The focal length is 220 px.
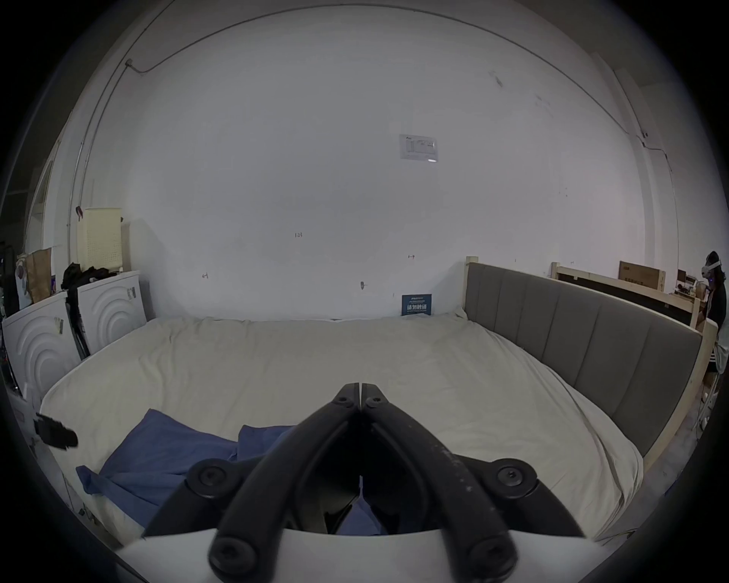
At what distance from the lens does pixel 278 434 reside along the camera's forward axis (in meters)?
0.367

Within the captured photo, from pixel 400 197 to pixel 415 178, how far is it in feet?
0.487

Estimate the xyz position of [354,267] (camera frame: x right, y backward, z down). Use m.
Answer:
(-0.053, -1.139, -0.131)

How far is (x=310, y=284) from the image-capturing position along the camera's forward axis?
1.141 metres

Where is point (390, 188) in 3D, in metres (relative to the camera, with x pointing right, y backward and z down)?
(0.137, -1.062, -0.553)

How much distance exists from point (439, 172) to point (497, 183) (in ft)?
1.343

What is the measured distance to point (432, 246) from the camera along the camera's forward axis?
44.90 inches

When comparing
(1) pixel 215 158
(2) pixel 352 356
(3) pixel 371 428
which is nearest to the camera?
(3) pixel 371 428

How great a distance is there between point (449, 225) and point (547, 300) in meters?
0.734

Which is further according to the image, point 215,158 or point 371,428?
point 215,158

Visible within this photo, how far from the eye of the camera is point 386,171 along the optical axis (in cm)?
104.0

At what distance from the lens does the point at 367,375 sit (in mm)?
624

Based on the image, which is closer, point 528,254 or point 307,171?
point 307,171

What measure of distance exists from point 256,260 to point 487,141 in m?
1.599

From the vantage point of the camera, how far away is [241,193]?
1007mm

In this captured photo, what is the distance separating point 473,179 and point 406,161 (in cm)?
42.3

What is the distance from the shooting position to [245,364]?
0.645 meters

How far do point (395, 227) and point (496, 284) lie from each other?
58.8cm

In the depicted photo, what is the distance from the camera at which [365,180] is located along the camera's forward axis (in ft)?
3.429

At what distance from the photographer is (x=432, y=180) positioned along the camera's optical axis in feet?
3.485

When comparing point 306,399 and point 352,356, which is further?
point 352,356

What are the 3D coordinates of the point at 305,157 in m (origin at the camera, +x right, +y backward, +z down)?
(-0.323, -0.993, -0.730)

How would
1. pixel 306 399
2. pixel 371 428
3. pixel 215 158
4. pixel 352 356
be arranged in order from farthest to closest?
pixel 215 158 > pixel 352 356 > pixel 306 399 > pixel 371 428
